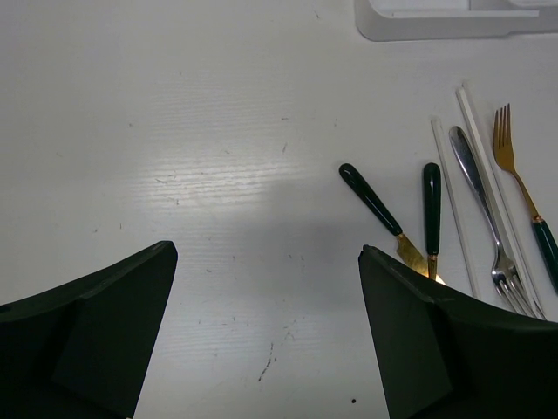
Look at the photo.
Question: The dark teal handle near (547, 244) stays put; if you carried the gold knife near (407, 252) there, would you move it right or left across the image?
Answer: right

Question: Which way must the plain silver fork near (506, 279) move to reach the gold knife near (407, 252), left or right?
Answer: left

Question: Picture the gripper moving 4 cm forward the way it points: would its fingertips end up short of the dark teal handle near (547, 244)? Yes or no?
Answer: yes

